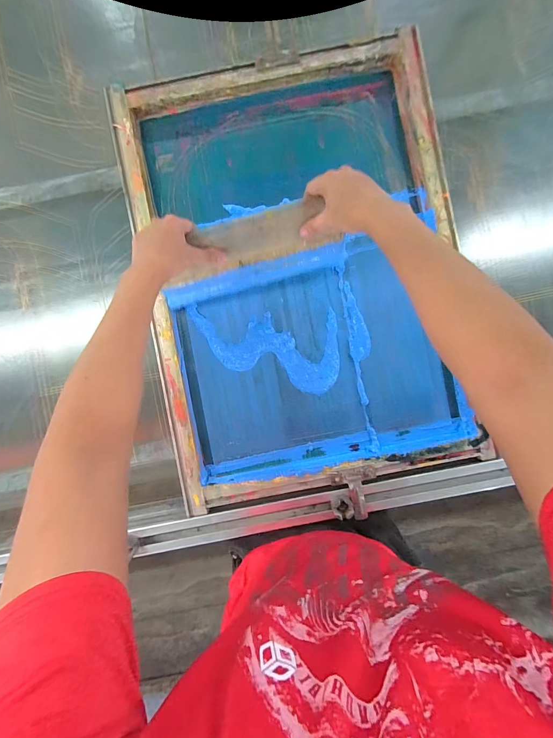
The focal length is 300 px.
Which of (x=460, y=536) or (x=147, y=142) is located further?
(x=460, y=536)

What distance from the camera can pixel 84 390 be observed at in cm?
30.0

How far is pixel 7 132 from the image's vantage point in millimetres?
582

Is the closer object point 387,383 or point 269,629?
point 269,629

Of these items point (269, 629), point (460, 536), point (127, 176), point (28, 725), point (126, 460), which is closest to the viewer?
point (28, 725)

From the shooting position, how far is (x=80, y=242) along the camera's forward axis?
0.581m

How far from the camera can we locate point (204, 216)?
1.931ft

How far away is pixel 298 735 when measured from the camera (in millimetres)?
185

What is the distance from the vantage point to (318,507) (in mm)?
588

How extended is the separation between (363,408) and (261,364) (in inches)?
8.41

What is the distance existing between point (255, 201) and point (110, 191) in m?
0.282

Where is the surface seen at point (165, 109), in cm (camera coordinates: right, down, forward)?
(-20.9, -48.5, 56.6)

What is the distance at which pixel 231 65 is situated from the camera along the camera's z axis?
1.880 feet

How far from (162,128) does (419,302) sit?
1.965 ft

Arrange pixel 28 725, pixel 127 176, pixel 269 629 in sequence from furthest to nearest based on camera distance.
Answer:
pixel 127 176 > pixel 269 629 > pixel 28 725

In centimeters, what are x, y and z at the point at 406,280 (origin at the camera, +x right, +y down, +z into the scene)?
(14.6, -9.8, 34.3)

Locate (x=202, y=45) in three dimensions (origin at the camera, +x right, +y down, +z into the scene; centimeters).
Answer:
(-14.0, -61.3, 57.2)

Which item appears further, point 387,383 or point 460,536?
point 460,536

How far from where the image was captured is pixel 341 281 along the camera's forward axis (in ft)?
1.926

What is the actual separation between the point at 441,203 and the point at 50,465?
0.695m

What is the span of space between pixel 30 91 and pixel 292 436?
83.2cm

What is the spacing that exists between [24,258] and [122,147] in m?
0.282

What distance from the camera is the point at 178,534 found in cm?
58.3
